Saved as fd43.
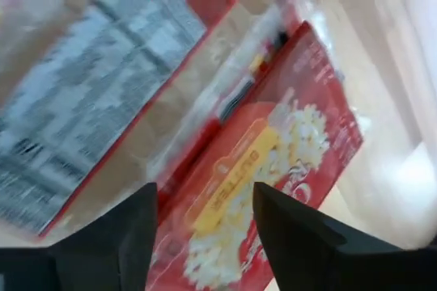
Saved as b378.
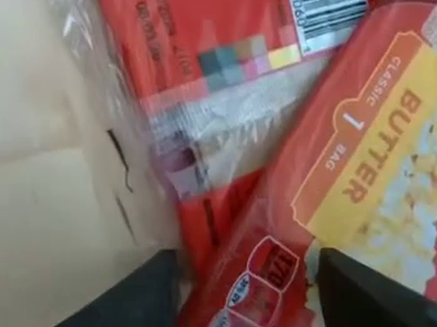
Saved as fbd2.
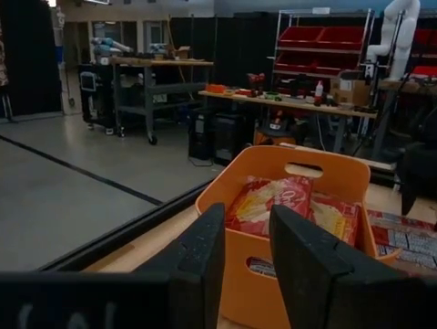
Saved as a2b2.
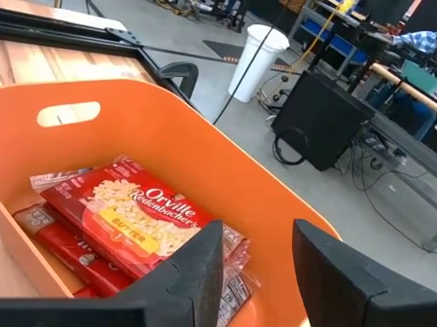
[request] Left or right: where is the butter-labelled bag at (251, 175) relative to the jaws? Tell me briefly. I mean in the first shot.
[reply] Hmm, right.
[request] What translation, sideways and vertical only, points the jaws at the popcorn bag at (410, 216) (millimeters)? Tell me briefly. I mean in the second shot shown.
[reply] Slide 42mm right and 11mm up.
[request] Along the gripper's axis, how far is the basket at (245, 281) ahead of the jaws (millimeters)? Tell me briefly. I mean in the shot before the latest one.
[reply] The basket at (245, 281) is 113mm ahead.
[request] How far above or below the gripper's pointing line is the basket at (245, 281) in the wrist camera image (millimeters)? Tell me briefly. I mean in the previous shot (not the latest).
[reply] Just 128mm down.
